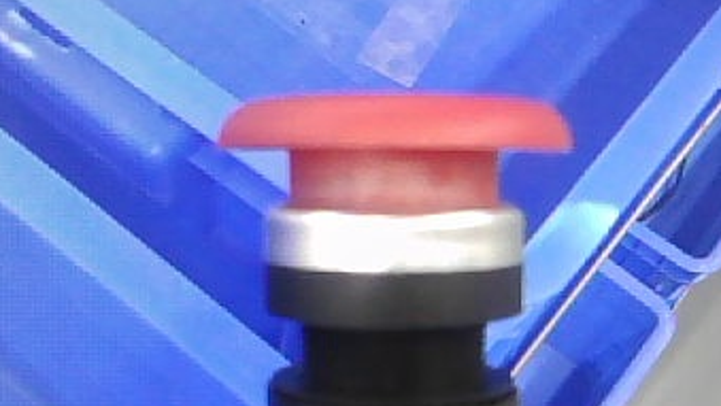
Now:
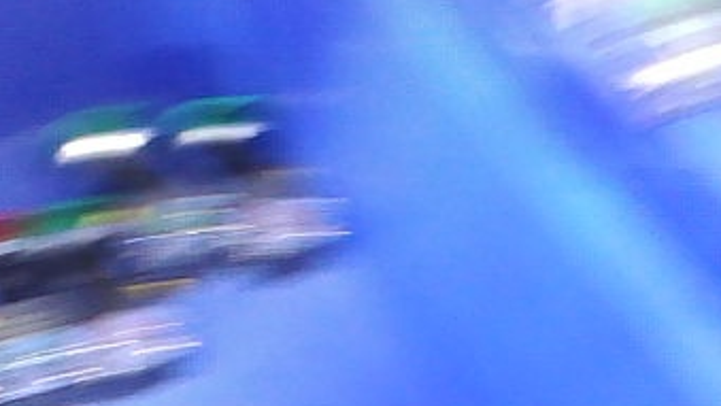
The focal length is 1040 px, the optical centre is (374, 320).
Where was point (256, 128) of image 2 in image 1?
out of view
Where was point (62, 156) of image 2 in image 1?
out of view
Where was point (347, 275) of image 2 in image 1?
out of view
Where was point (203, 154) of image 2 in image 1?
out of view
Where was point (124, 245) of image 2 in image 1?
out of view
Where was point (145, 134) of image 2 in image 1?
out of view
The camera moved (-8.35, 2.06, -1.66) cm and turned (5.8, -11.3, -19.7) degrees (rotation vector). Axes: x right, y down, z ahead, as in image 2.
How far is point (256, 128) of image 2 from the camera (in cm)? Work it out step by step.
Match in image 1: out of view, so can't triangulate
Depth ~ 44.3 cm
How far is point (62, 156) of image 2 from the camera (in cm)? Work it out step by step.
Match in image 1: out of view, so can't triangulate
Depth ~ 45.4 cm
